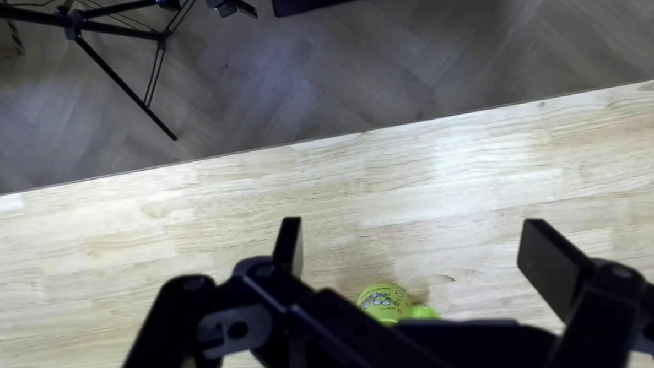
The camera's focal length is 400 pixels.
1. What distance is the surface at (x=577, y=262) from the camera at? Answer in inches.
Roughly 4.9 in from the viewpoint.
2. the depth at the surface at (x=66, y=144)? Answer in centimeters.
I'd estimate 133.2 cm.
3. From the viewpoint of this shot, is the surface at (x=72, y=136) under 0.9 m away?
No
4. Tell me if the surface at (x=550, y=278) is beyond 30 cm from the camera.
No
